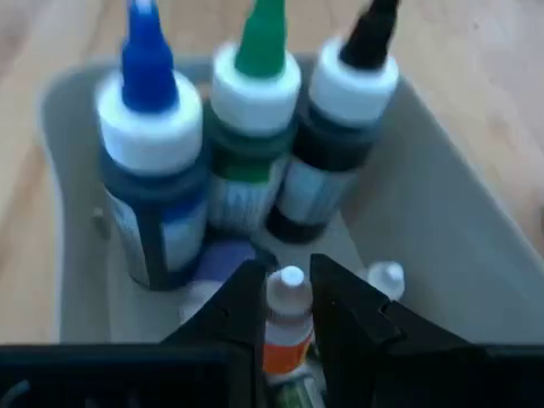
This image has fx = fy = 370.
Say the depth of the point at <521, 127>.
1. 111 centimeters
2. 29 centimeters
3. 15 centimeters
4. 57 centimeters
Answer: 2. 29 centimeters
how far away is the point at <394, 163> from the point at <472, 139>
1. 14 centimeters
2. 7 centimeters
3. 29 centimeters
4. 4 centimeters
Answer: 1. 14 centimeters
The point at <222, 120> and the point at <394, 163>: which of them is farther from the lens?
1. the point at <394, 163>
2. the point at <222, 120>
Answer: 1. the point at <394, 163>
